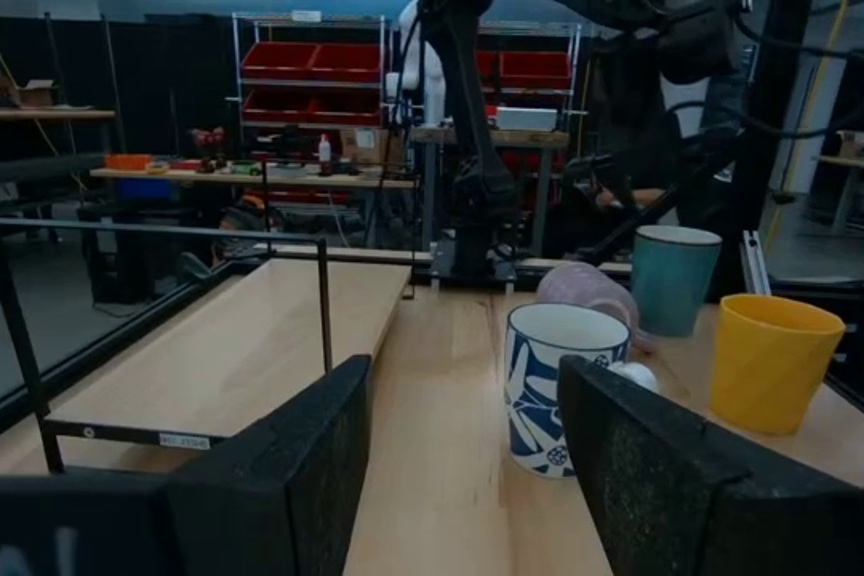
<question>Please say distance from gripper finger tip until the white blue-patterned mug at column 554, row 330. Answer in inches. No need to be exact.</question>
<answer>about 10 in</answer>
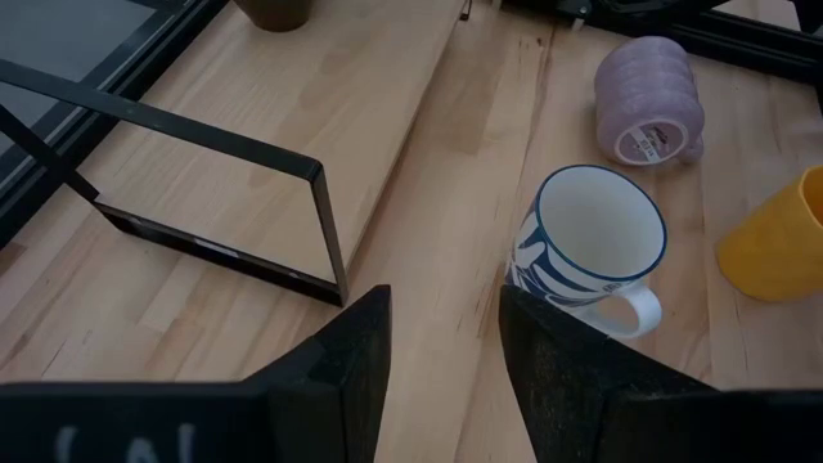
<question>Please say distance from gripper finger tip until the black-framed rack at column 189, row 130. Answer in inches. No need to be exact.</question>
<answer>about 6 in</answer>
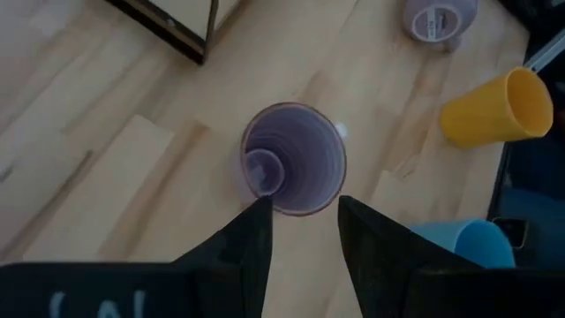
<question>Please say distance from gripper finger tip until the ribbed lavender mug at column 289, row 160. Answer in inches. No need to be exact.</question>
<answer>about 7 in</answer>
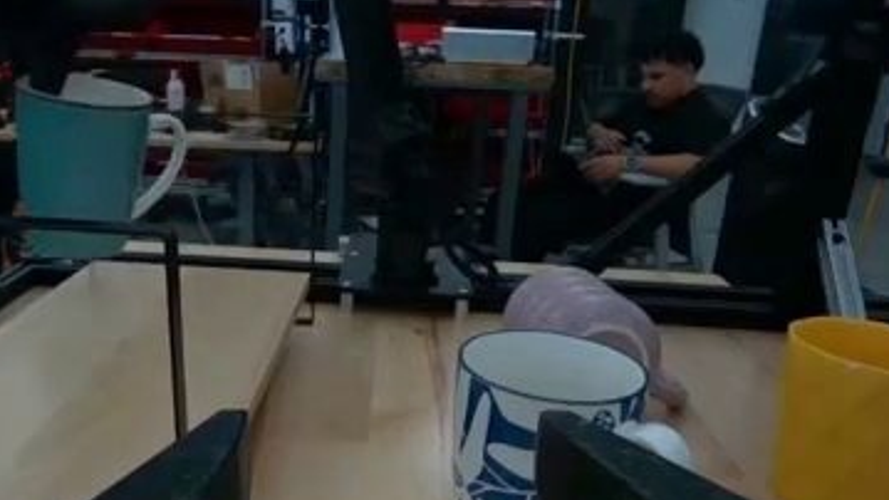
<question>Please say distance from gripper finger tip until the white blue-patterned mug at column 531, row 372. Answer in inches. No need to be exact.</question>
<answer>about 10 in</answer>
